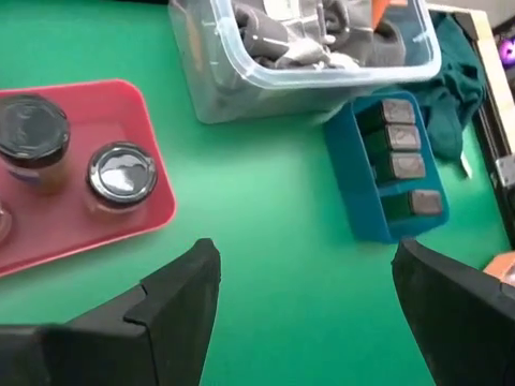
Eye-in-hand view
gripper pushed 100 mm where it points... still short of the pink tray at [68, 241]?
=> Yes
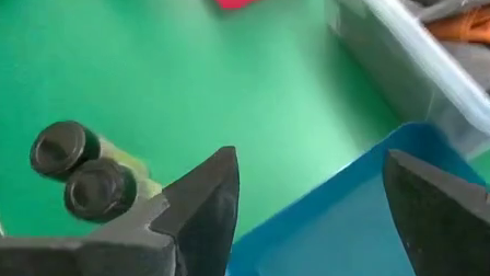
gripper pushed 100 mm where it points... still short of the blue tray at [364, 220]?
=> Yes
